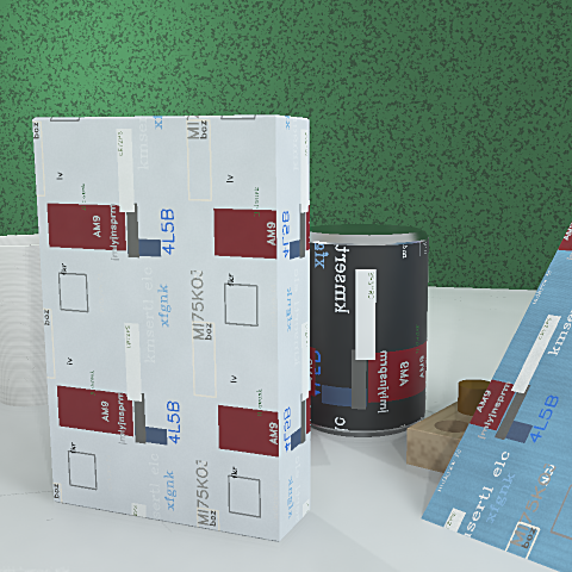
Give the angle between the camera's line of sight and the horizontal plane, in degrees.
about 9°
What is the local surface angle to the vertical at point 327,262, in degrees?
about 0°
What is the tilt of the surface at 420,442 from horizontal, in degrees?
about 90°
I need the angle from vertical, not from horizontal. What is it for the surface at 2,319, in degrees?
about 6°
